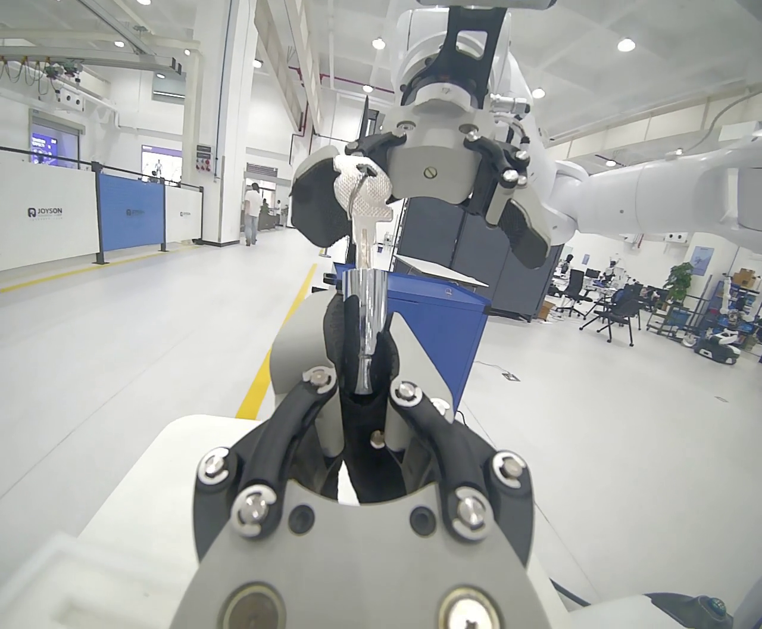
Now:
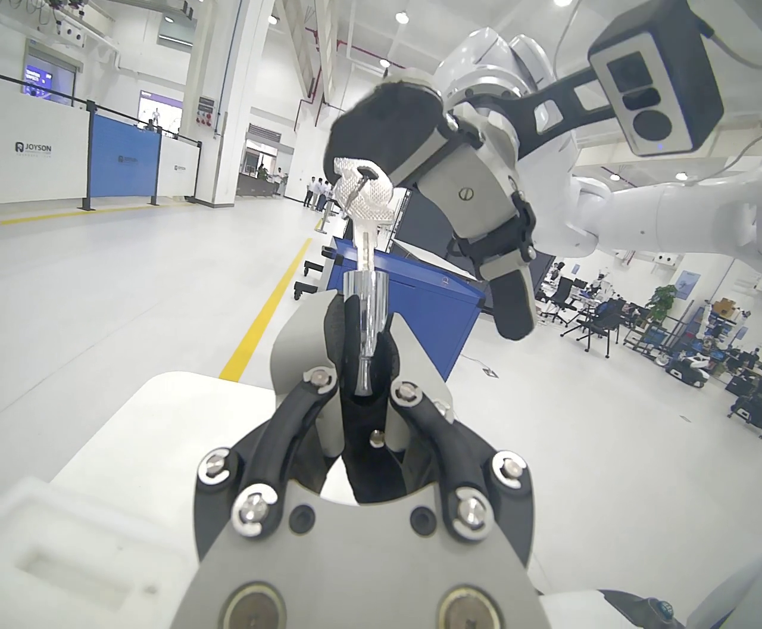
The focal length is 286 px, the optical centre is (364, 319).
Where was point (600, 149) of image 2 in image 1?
[591, 138]
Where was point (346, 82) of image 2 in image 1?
[333, 111]
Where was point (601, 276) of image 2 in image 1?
[613, 263]
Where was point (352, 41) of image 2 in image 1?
[334, 73]
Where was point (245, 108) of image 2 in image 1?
[241, 149]
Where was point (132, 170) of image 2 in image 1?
[140, 221]
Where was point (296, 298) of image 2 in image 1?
hidden
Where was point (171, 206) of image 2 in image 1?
[180, 251]
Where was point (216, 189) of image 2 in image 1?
[221, 228]
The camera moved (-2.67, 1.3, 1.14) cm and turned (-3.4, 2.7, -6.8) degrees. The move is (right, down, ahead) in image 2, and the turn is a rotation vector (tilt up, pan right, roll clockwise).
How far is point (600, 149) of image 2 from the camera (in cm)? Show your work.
Same point in image 1: (591, 138)
Lens distortion: too large to triangulate
Depth by eye ~ 605.4 cm
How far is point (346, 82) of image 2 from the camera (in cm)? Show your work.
Same point in image 1: (333, 111)
Lens distortion: too large to triangulate
Depth by eye ~ 688.8 cm
